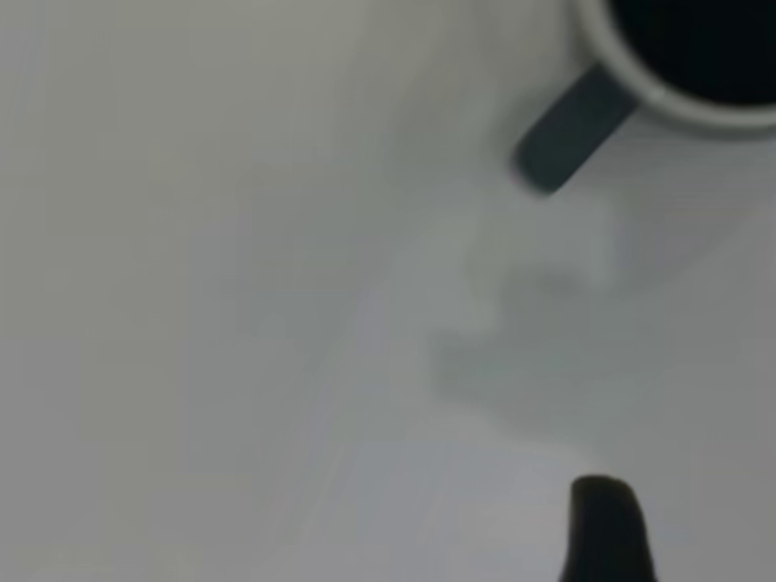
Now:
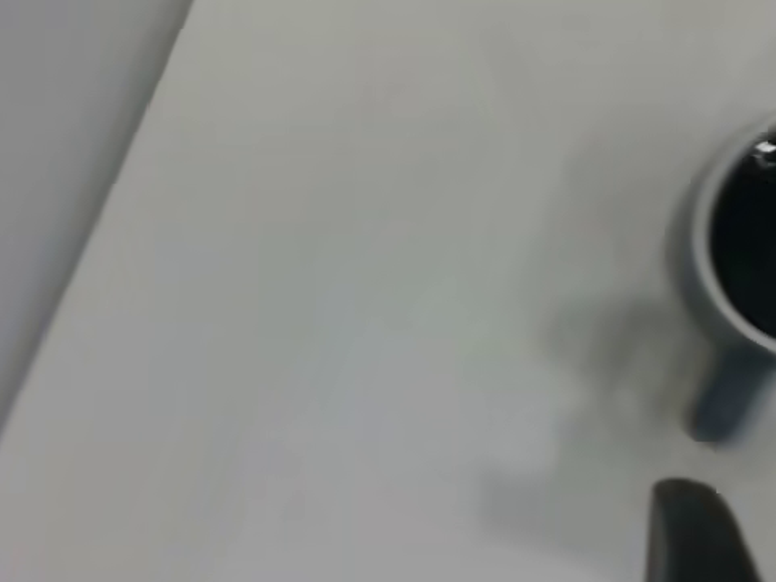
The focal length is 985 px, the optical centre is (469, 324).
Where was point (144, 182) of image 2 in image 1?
out of view
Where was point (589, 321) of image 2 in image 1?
out of view
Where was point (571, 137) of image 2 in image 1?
out of view
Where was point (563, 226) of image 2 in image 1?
out of view
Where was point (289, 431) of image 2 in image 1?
out of view
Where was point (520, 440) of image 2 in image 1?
out of view
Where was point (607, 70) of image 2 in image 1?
out of view
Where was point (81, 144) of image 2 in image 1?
out of view
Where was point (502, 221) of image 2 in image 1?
out of view
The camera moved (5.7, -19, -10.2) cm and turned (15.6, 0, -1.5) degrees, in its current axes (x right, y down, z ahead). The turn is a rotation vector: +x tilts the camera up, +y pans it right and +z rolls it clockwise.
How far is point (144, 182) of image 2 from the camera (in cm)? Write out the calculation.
Match in image 1: out of view, so can't triangulate
Depth ≈ 45.4 cm
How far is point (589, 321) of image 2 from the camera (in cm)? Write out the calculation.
Match in image 1: out of view, so can't triangulate
Depth ≈ 41.2 cm
